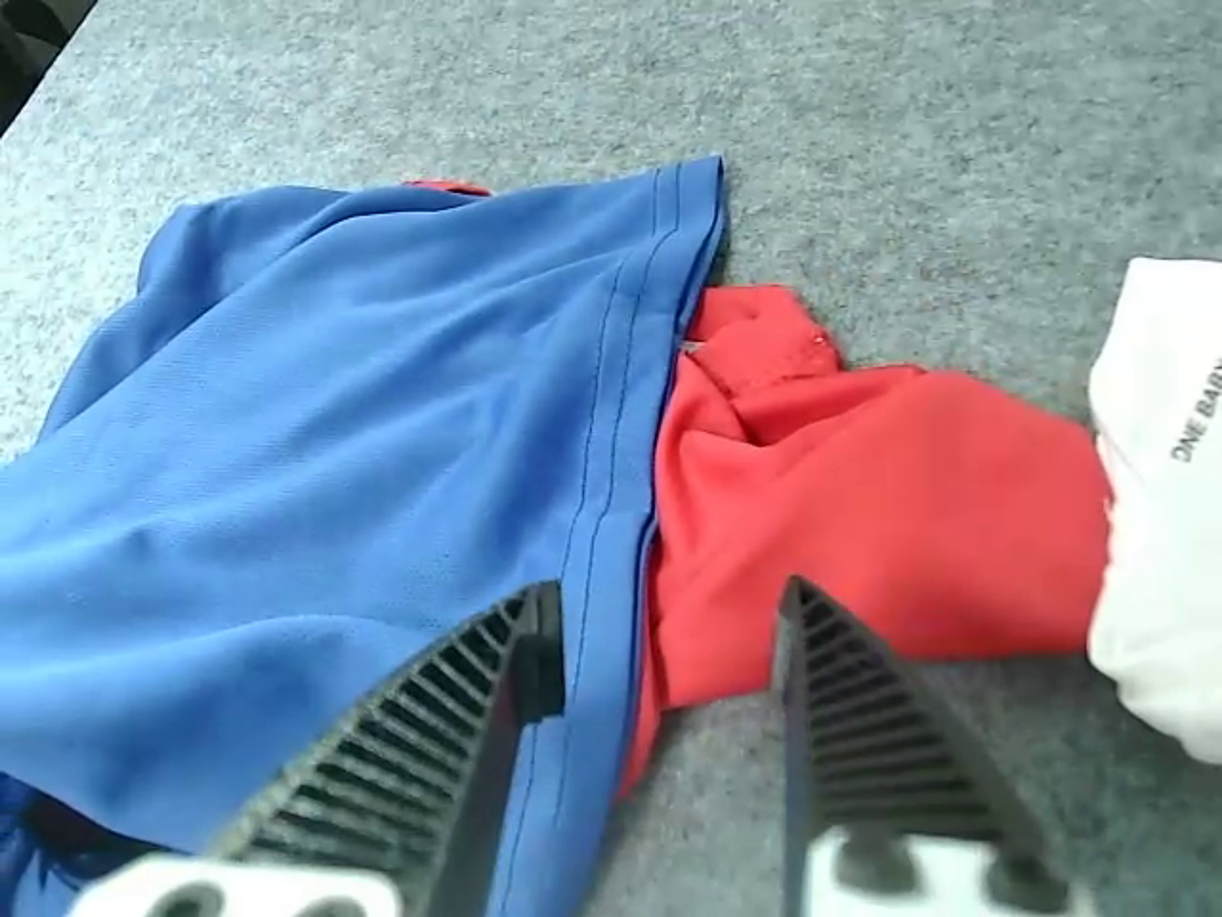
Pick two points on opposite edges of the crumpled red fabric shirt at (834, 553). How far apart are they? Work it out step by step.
True span: about 8.8 cm
Endpoints: (657, 535), (1101, 580)
Span in pixels = sqrt((1101 - 657)^2 + (580 - 535)^2) = 446 px
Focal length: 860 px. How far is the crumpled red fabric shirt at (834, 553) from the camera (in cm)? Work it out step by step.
Depth = focal length * true span / span in pixels = 860 * 8.8 / 446 = 17.0 cm
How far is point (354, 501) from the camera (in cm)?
21.3
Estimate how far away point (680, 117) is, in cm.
27.5
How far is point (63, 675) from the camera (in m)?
0.18
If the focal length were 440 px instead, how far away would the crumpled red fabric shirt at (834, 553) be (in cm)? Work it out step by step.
Depth = focal length * true span / span in pixels = 440 * 8.8 / 446 = 8.7 cm
